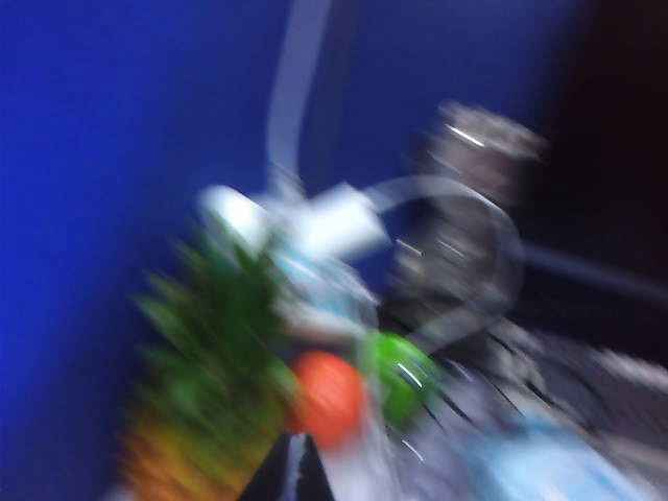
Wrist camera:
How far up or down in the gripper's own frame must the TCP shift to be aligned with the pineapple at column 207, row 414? 13.3 centimeters down.
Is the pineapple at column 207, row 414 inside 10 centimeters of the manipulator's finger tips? No.
